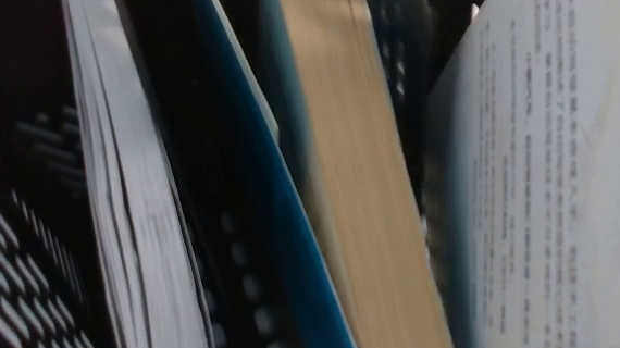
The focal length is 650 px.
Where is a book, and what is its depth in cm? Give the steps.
Location: (156, 301)
Opposite edges: (97, 240), (184, 224)
Span in pixels = √((184 - 97)² + (240 - 224)²) = 88 px
Actual span ≈ 2.2 cm
Depth = focal length · actual span / span in pixels = 650 · 2.2 / 88 = 16.3 cm
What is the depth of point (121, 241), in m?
0.17
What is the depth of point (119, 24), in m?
0.19
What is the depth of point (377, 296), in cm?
17.0
